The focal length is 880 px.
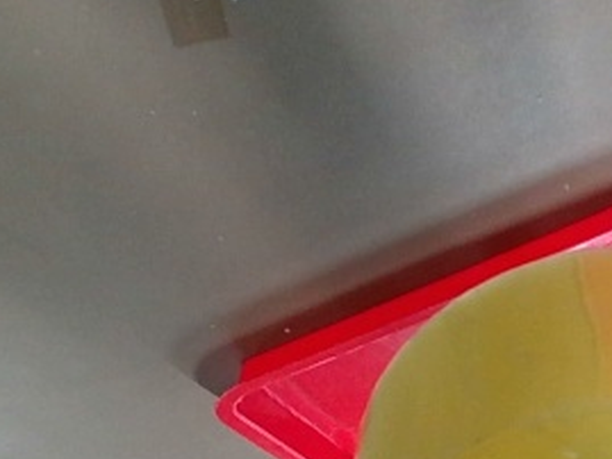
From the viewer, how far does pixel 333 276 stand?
1.742 feet

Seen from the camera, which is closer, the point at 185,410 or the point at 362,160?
the point at 362,160

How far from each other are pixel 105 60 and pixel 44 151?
0.06m

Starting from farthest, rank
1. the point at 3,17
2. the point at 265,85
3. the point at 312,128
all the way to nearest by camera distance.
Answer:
the point at 312,128
the point at 265,85
the point at 3,17

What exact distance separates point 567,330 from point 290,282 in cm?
39.8

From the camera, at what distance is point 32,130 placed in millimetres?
400

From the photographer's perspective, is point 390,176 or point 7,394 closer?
point 390,176

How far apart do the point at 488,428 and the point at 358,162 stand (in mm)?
343

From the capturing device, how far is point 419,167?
1.538ft

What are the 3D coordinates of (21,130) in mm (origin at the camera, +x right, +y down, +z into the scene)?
(-119, -41, 399)

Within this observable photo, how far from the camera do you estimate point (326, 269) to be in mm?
524

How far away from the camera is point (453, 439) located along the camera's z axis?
12.3cm

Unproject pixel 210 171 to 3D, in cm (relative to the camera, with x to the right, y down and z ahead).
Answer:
(-4.5, -2.7, 44.0)

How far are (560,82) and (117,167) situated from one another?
0.22 m

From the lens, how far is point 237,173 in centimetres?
44.5

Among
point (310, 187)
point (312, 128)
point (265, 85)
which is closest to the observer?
point (265, 85)

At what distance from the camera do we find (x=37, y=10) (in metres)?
0.35

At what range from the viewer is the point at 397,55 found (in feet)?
1.32

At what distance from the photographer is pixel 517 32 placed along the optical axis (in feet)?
1.33

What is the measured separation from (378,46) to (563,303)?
0.27 meters

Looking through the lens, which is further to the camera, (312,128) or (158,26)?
(312,128)

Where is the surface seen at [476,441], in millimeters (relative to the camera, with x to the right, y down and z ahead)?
(23, 29, 118)
